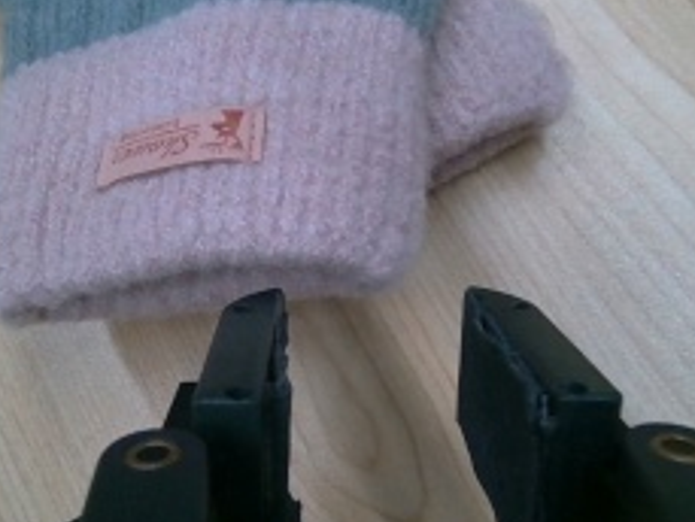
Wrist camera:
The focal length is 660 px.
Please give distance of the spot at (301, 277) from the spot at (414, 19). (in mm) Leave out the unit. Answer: 54
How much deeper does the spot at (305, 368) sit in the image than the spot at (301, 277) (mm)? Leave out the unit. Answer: 33
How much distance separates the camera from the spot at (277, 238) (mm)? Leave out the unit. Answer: 103
